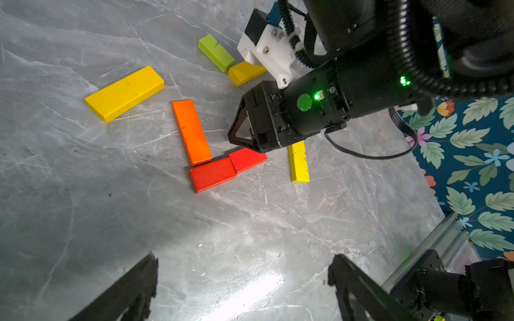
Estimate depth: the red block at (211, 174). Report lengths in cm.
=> Estimated at 24.1 centimeters.
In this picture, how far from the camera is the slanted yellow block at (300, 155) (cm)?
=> Somewhere near 32.1 centimeters.
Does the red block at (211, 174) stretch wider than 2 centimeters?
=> Yes
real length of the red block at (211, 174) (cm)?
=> It measures roughly 6.0 centimeters.
